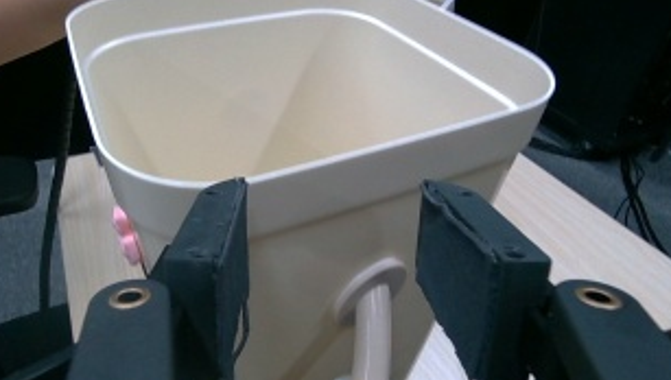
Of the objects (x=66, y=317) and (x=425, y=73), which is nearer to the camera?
(x=425, y=73)

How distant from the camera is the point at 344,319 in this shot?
0.194 m

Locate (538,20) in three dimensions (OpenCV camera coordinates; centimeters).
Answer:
(71.8, -60.3, 174.6)

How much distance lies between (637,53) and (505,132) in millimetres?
1763

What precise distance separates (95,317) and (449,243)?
0.060m

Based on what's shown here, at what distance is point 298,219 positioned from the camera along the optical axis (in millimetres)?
142

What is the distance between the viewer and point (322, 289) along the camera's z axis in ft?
0.578

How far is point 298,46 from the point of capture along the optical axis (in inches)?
11.41

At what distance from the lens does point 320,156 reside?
0.339m

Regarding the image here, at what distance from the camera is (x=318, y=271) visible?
167 mm

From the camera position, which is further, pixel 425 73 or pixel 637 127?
pixel 637 127

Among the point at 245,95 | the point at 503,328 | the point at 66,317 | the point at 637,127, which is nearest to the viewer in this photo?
the point at 503,328

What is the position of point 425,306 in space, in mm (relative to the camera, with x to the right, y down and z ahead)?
(44, 58, 242)

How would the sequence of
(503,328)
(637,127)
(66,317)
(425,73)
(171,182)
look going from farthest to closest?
1. (637,127)
2. (66,317)
3. (425,73)
4. (171,182)
5. (503,328)

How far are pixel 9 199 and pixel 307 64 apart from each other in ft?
1.148

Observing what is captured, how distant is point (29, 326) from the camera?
19.58 inches

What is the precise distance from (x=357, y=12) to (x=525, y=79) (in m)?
0.121

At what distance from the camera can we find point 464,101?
0.230 metres

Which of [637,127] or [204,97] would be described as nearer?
[204,97]

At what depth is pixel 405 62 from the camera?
0.858 ft

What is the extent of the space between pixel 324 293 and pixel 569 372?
0.122 m

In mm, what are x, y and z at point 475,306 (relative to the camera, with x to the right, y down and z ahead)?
(23, 19, 81)

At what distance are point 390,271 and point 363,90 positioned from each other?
0.142 metres
